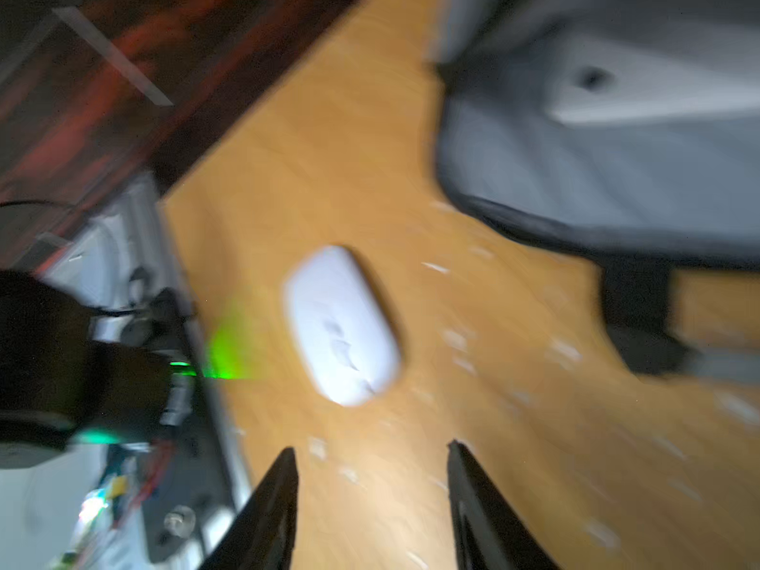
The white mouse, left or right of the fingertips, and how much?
1.4 centimetres left.

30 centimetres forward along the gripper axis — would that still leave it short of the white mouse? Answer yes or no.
No

